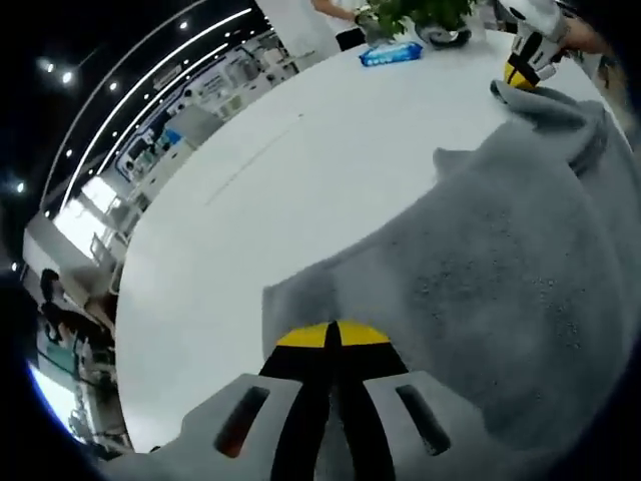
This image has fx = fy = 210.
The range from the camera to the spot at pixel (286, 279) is 0.155 m.
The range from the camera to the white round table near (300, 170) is 0.237 m.
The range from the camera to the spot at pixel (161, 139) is 3.399 m.
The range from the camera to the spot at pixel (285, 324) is 0.134 m.
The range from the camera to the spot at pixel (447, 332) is 0.093 m.
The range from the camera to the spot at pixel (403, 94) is 0.259 m.
